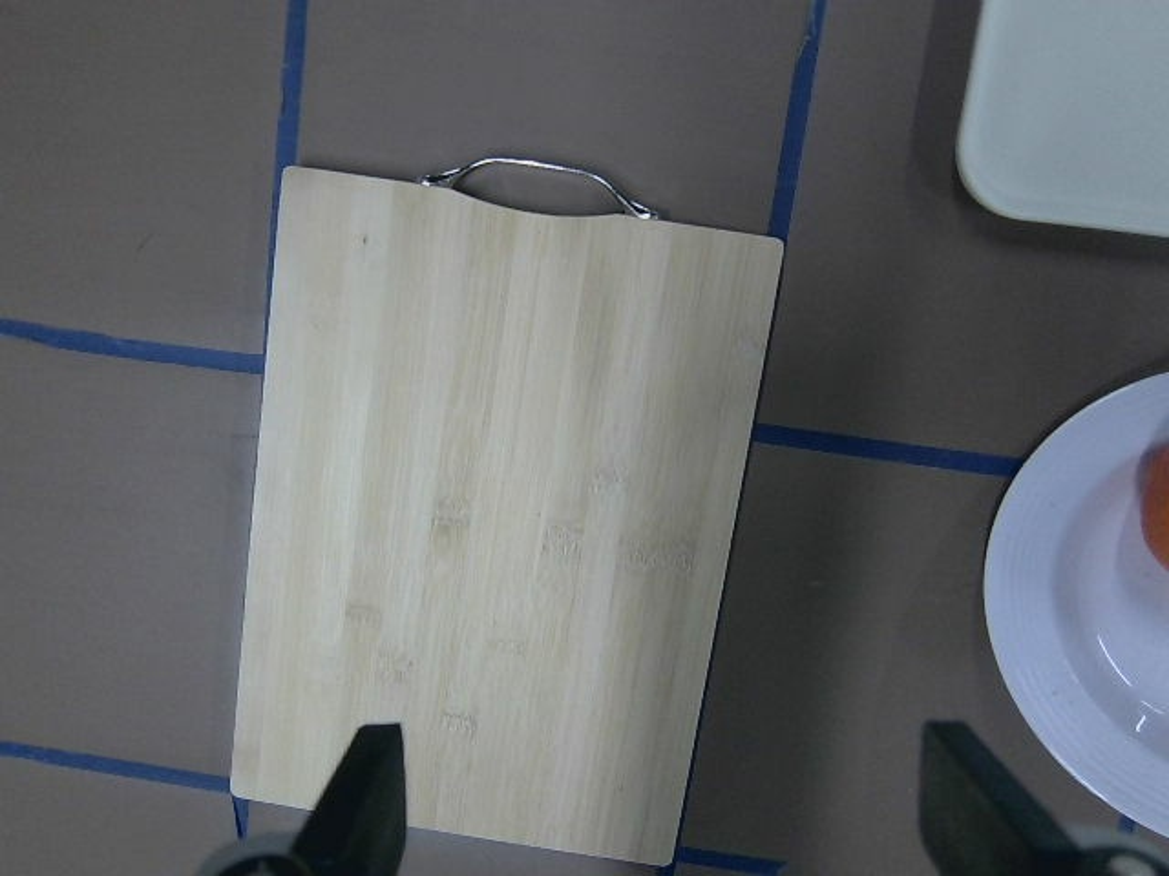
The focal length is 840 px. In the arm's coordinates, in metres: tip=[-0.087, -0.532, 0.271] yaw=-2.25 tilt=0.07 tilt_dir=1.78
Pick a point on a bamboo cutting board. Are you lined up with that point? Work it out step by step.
Bamboo cutting board: pixel (508, 393)
Where the gripper would land: (638, 472)
Offset right in the picture ~ -0.063 m
Offset up in the picture ~ 0.040 m
Picture right, in the arm's axes = (cos(yaw), sin(yaw)) = (cos(-2.25), sin(-2.25)) = (-0.628, -0.778)
Picture up, in the arm's axes = (-sin(yaw), cos(yaw)) = (0.778, -0.628)
Move = offset right * picture right + offset up * picture up = -0.063 * (-0.628, -0.778) + 0.040 * (0.778, -0.628) = (0.071, 0.024) m
Target = tip + move = (-0.087, -0.532) + (0.071, 0.024) = (-0.016, -0.508) m
Distance to move = sqrt(0.071**2 + 0.024**2) = 0.075 m
Lined up (within 0.02 m)? 0.075 >= 0.02, so no
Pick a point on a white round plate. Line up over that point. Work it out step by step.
White round plate: pixel (1078, 588)
Where the gripper would land: (638, 472)
Offset right in the picture ~ 0.216 m
Offset up in the picture ~ -0.059 m
Picture right, in the arm's axes = (cos(yaw), sin(yaw)) = (cos(-2.25), sin(-2.25)) = (-0.628, -0.778)
Picture up, in the arm's axes = (-sin(yaw), cos(yaw)) = (0.778, -0.628)
Move = offset right * picture right + offset up * picture up = 0.216 * (-0.628, -0.778) + (-0.059) * (0.778, -0.628) = (-0.182, -0.131) m
Target = tip + move = (-0.087, -0.532) + (-0.182, -0.131) = (-0.269, -0.663) m
Distance to move = sqrt((-0.182)**2 + (-0.131)**2) = 0.224 m
Already lined up (within 0.02 m)? 0.224 >= 0.02, so no
